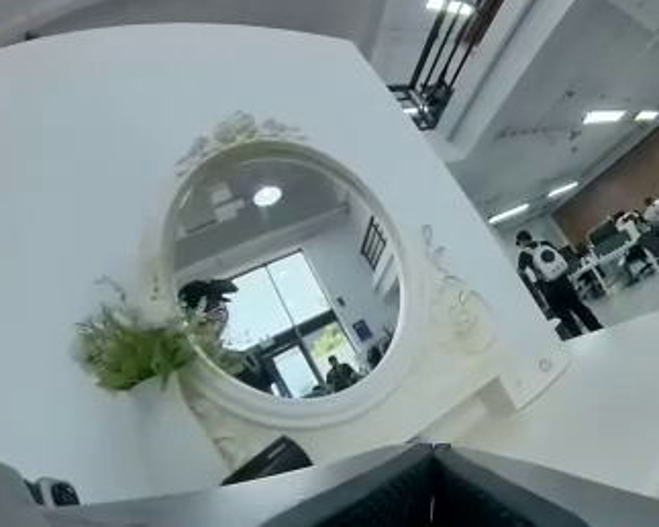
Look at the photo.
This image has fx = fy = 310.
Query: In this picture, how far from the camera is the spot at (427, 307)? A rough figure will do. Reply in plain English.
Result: Estimated at 581 mm.
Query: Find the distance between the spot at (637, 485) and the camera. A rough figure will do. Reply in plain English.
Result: Estimated at 121 mm.
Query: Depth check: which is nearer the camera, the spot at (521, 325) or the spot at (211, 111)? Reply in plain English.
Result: The spot at (521, 325), I think.
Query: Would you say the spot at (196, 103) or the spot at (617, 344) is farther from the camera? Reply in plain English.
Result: I think the spot at (196, 103).
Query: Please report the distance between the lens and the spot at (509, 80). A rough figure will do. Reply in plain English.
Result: Maybe 2061 mm.
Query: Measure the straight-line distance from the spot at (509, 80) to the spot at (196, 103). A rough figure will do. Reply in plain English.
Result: Best guess: 2445 mm.
